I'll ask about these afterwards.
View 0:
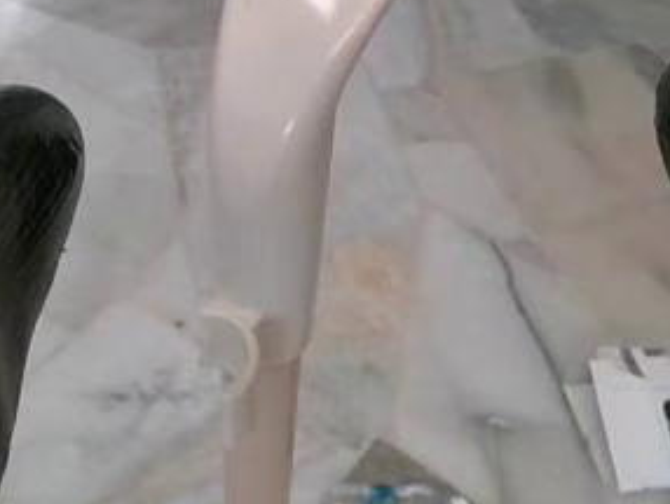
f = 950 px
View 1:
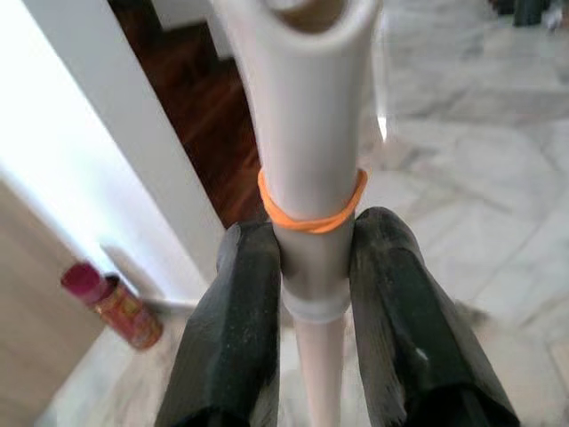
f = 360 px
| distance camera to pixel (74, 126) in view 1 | 71 cm |
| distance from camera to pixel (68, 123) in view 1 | 71 cm |
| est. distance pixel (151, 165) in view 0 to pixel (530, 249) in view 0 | 51 cm |
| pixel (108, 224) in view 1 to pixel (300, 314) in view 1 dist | 91 cm |
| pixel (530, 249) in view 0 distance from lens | 126 cm |
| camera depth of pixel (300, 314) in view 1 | 11 cm |
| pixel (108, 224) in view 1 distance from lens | 90 cm |
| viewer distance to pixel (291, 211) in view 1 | 8 cm |
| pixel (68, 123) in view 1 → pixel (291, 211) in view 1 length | 79 cm |
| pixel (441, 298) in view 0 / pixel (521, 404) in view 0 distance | 16 cm |
